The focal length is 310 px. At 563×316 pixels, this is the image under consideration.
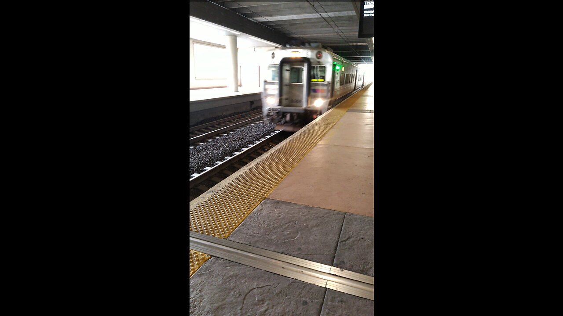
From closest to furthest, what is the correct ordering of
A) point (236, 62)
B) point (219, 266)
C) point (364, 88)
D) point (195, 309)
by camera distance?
point (195, 309) < point (219, 266) < point (236, 62) < point (364, 88)

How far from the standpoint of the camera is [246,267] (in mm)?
2146

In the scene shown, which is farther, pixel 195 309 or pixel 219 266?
pixel 219 266

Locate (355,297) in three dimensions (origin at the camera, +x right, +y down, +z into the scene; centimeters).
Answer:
(45, 84, 188)

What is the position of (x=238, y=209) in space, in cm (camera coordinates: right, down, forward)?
(-41, 50, 302)

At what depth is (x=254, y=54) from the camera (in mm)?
21875

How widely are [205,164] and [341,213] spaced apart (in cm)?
350

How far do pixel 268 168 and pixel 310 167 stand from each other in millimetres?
589

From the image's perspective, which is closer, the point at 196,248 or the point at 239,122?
the point at 196,248

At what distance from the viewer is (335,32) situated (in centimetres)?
1778

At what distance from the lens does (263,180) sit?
379cm

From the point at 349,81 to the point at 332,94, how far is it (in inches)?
209

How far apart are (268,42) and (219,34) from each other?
2846 mm

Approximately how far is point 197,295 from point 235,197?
4.67 ft

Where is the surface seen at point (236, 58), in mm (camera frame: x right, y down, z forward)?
(-2326, -5162, 16094)

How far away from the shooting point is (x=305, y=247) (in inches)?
94.4

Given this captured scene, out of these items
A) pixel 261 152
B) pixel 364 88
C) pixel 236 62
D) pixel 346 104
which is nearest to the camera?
pixel 261 152

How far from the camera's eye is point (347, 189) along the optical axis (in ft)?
11.8

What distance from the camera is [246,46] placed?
2014cm

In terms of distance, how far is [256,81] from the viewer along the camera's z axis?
74.9 ft

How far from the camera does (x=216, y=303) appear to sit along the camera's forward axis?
1837 millimetres

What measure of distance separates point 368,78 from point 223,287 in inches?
2352

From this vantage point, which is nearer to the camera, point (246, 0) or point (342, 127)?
point (342, 127)
